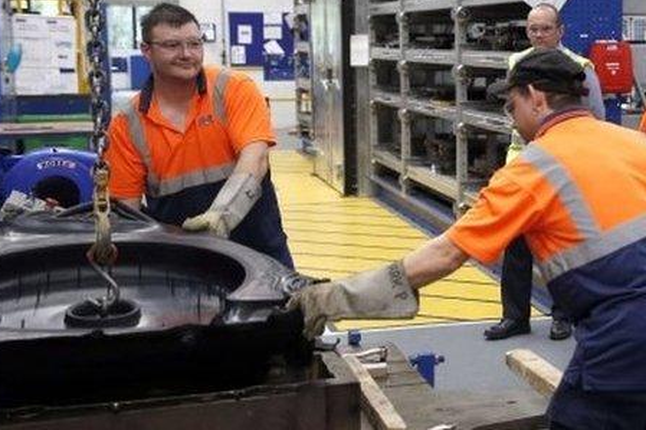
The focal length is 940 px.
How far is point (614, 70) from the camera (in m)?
5.008
